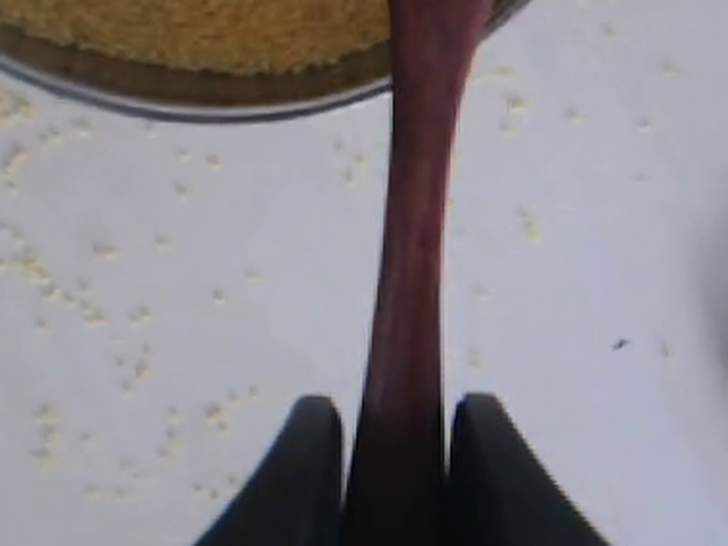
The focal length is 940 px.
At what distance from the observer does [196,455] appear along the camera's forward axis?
23.3 cm

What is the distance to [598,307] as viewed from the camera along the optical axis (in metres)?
0.23

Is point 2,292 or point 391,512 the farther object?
point 2,292

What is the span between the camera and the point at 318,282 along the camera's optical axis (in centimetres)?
22.3

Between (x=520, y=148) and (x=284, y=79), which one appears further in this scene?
(x=520, y=148)

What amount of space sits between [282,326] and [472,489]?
0.13 meters

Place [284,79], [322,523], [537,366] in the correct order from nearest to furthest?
[322,523], [284,79], [537,366]

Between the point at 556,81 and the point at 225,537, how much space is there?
15.4 centimetres

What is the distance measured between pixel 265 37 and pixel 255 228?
0.206 ft

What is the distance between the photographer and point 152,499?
236 millimetres

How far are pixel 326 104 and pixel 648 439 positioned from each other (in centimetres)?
13.7

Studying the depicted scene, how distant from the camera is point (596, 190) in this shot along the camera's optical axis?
0.721 ft

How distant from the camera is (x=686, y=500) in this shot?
242 mm

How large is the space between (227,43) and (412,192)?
73 millimetres

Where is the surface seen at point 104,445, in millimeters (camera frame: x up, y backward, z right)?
(-41, -231, -62)

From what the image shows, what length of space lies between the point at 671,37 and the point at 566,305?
0.220ft

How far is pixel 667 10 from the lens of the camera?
20.9 centimetres

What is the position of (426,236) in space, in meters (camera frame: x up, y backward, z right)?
(0.004, -0.105, 0.007)

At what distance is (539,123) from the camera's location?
215 mm

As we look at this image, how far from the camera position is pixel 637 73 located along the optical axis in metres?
0.21

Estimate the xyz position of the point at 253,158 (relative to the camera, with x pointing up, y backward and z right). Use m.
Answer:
(0.026, -0.214, -0.025)

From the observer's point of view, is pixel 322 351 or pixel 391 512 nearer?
pixel 391 512

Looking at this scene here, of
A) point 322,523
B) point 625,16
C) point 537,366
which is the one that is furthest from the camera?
point 537,366
